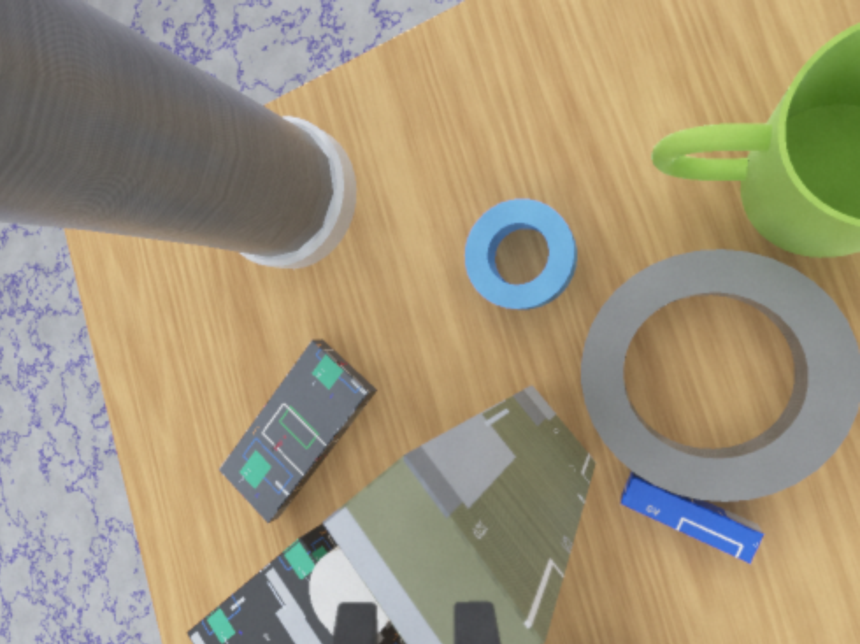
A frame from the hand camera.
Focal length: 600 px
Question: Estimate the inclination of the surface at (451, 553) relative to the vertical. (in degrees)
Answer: 90

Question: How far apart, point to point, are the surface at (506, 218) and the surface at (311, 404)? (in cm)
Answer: 15.6

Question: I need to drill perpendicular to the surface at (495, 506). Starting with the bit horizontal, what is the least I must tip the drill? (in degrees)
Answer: 0

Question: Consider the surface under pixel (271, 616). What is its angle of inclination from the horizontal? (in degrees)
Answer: 0

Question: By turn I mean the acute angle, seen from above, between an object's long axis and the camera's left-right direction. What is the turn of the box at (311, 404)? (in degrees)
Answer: 51

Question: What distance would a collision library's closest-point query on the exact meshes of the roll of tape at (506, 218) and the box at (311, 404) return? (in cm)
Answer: 8.7

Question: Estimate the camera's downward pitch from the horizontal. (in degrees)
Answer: 71

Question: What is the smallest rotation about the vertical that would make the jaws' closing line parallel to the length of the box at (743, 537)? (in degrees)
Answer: 22

